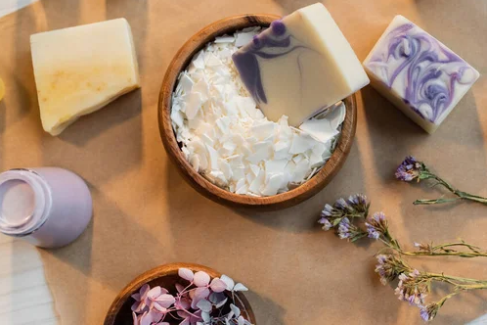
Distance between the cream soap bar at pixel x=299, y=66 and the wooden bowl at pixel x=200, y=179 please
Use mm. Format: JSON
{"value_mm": 100}

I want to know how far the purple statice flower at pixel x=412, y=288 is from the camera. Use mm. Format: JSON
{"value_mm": 596}

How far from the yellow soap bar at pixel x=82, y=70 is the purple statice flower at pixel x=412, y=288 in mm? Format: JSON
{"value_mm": 276}

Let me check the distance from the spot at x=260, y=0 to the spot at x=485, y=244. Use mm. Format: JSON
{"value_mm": 241}

